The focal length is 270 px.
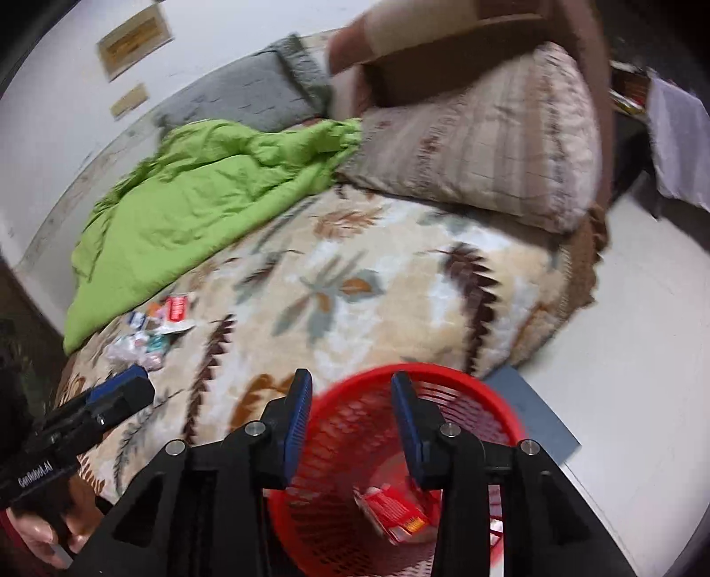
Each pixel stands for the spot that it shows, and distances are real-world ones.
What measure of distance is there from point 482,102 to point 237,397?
0.56 meters

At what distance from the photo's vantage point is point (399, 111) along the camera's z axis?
0.59 meters

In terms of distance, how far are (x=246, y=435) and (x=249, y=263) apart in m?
0.51

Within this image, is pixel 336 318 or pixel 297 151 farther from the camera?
pixel 297 151

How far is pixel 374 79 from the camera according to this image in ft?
2.22

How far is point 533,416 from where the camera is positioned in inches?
11.76

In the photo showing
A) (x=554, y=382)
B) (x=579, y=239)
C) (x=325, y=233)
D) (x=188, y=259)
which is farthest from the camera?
(x=188, y=259)

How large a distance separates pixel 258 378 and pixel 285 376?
36mm

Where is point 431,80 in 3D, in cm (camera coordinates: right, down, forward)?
(21.1, -58.5, 49.8)

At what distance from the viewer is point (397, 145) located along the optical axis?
0.50 metres

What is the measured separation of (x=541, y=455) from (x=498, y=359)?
0.30 m

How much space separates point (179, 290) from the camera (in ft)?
1.91

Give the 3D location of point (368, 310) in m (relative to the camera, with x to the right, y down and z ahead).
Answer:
(0.021, 0.004, 0.316)

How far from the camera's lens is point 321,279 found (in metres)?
0.39

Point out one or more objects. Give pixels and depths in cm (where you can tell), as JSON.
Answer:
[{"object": "pale floor", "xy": [621, 355]}, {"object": "beige pillow", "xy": [488, 142], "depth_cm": 29.7}, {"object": "leaf-patterned blanket", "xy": [355, 284], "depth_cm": 35.4}, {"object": "green duvet", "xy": [199, 187], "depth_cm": 68.9}, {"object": "grey mat", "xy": [532, 408], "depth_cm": 30.8}, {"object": "red mesh basket", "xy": [461, 377]}]

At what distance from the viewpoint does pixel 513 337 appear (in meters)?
0.31

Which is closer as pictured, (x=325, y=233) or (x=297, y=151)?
(x=325, y=233)

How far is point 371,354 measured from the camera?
10.97 inches
